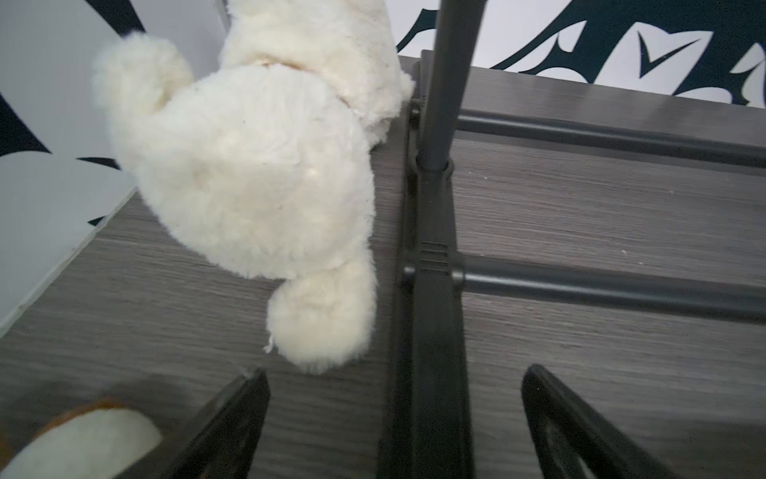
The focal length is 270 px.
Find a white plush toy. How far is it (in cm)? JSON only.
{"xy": [256, 166], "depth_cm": 10.9}
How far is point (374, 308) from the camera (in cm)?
15.0
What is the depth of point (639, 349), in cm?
16.5
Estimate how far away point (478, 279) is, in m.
0.15
